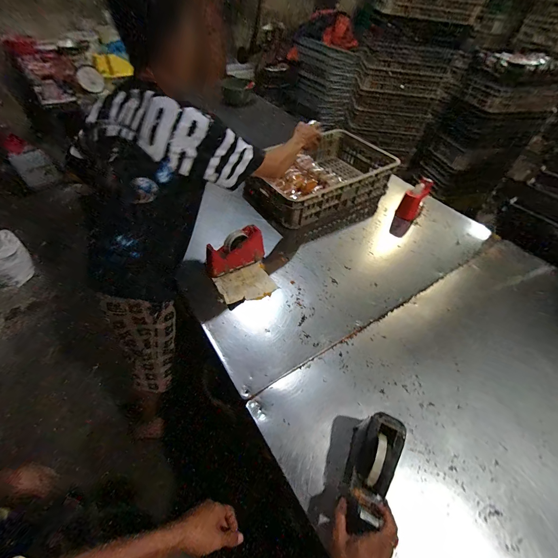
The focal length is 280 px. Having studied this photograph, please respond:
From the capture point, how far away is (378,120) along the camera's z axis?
2333 mm

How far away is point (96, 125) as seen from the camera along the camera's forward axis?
2.458 ft

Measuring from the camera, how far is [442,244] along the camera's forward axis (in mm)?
1096

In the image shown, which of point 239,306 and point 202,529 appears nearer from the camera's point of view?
point 202,529

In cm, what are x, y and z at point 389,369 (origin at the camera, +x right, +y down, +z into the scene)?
(29.6, 24.5, 74.6)

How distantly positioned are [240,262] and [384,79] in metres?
2.097

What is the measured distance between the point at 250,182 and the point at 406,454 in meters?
1.050

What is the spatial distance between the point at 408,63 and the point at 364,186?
5.019ft

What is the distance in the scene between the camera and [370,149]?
1439 millimetres

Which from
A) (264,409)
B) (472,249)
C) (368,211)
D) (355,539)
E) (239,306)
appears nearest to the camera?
(355,539)

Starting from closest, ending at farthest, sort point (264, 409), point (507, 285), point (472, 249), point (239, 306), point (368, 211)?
point (264, 409)
point (239, 306)
point (507, 285)
point (472, 249)
point (368, 211)

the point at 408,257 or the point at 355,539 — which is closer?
the point at 355,539

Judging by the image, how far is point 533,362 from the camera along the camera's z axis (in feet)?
2.608

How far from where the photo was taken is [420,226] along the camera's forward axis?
1153 mm

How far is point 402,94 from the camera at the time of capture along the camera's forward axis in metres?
2.169

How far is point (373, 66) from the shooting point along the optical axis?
210.0cm

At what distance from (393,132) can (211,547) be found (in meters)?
2.738

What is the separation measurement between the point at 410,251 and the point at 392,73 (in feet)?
5.843

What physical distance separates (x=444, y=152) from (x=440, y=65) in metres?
0.587

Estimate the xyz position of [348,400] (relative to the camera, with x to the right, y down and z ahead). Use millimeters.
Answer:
(173, 307, 690)

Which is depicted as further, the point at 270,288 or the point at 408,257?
the point at 408,257

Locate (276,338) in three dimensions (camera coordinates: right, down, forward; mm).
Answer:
(-10, 176, 800)

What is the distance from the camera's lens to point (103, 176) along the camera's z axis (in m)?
0.725
